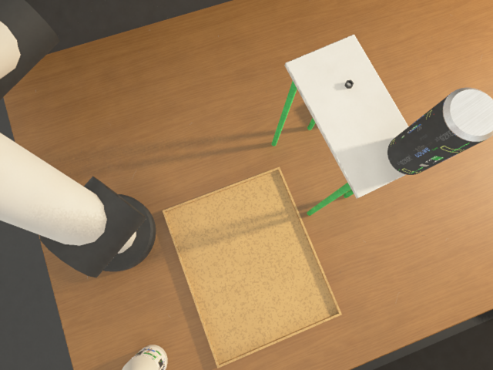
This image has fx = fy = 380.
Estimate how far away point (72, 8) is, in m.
0.705
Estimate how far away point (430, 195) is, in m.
0.765
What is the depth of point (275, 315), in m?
0.699
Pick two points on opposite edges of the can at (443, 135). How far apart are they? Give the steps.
Physical size ≈ 5.2 cm
Edge pixels: (430, 109), (453, 155)
Size in the image = sqrt((453 - 430)^2 + (155 - 109)^2) = 51 px
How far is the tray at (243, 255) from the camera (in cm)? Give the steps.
Physical size ≈ 30.4 cm
Edge pixels: (216, 190), (279, 341)
Size in the image = sqrt((279 - 216)^2 + (341 - 190)^2) = 164 px
Depth = focal length * physical size / size in the image = 380 * 30.4 / 164 = 70.4 cm
